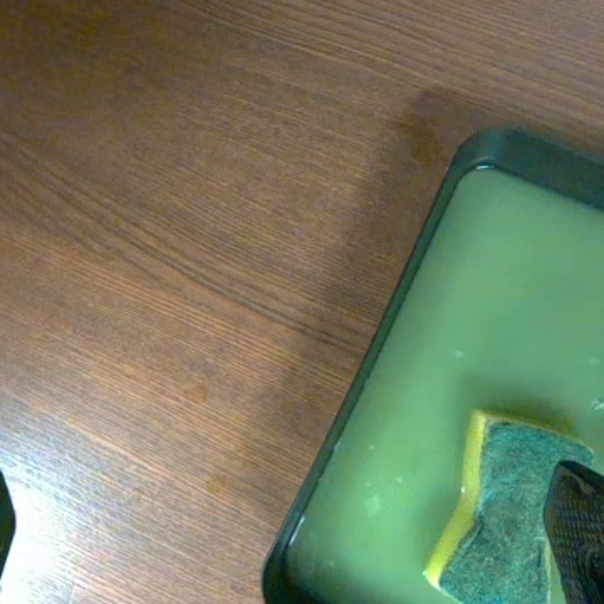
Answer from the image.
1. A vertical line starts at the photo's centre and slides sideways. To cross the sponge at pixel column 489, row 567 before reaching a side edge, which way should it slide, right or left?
right
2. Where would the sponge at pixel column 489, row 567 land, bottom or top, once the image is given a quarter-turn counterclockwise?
top
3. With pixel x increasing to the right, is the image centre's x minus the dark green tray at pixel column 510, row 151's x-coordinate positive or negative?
negative
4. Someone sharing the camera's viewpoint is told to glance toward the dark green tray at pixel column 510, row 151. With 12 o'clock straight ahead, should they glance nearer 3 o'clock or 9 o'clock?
3 o'clock
